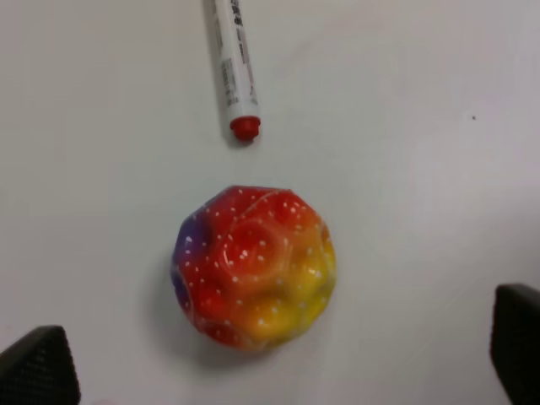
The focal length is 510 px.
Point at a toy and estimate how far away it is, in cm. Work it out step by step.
Position in the image: (254, 270)
Edges: (246, 350), (261, 187)
Apparent span = √((261 − 246)² + (350 − 187)²) = 164 px
True span ≈ 5.8 cm
Distance = focal length × true span / apparent span = 510 × 5.8 / 164 = 18.0 cm
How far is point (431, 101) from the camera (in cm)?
26.1
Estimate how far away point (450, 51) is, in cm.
27.1
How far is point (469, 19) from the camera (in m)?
0.28
